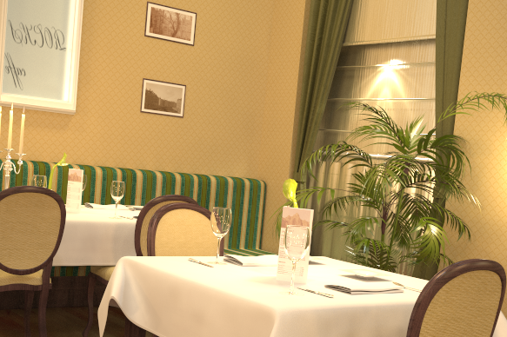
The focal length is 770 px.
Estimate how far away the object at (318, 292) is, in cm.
265.0
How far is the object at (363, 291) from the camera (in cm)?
282.1
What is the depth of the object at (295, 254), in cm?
257.4
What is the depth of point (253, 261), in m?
3.26
